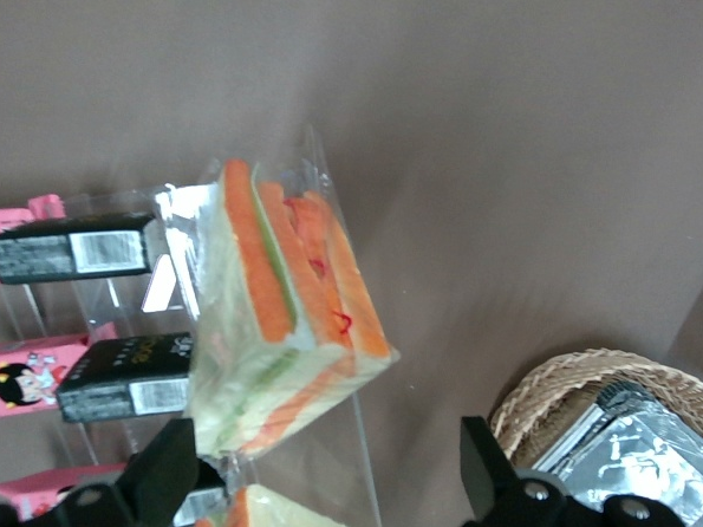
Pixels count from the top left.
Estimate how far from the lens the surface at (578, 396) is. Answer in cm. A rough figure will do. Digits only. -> 39
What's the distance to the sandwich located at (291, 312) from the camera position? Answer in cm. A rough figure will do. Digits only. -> 14
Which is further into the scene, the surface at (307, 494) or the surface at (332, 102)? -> surface at (307, 494)
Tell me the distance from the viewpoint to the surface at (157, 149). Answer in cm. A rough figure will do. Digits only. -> 35
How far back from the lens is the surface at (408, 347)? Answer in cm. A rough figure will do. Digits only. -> 42
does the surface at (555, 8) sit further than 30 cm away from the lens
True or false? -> true
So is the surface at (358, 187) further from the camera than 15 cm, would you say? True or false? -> true
